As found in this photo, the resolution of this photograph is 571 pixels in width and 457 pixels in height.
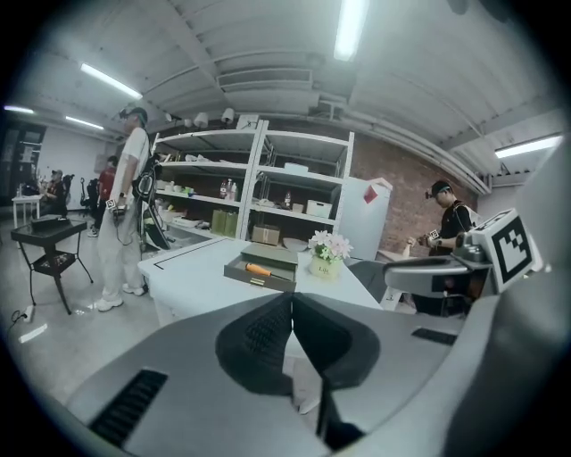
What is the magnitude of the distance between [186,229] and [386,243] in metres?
2.96

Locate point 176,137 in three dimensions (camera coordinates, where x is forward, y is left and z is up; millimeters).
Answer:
(1423, 1638, 1350)

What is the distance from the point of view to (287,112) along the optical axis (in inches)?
68.14

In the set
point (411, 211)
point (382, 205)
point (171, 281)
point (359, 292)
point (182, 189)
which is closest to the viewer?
point (171, 281)

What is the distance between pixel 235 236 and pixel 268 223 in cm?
64.4

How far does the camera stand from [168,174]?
2.08 m

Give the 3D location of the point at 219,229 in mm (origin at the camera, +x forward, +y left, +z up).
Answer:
(1487, 790, -18)

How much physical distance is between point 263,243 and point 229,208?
1042 millimetres

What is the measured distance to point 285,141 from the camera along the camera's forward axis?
1444mm

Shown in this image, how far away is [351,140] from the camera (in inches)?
46.84

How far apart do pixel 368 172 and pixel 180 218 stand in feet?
9.21

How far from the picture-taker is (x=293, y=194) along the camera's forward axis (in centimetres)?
195.0

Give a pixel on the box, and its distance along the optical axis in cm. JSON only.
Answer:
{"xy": [259, 268], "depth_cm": 46.4}

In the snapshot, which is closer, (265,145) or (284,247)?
(284,247)

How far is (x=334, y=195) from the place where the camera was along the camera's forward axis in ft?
5.69

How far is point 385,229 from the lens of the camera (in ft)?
6.14

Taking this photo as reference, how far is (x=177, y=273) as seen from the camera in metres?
0.34

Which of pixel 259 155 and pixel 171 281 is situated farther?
pixel 259 155
